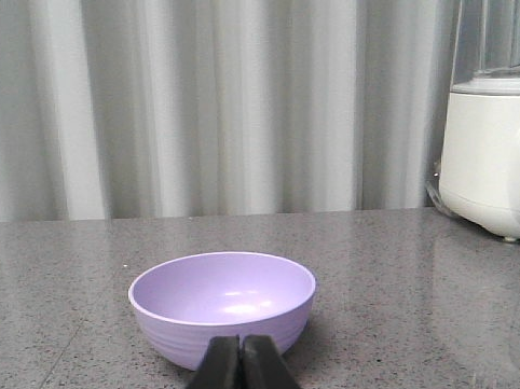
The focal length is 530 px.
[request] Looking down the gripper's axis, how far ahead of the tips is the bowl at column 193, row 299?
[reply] 0.282m
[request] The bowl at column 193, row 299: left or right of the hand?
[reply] left
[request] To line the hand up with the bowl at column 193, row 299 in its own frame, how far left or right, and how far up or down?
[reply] 0.036m left / 0.127m down
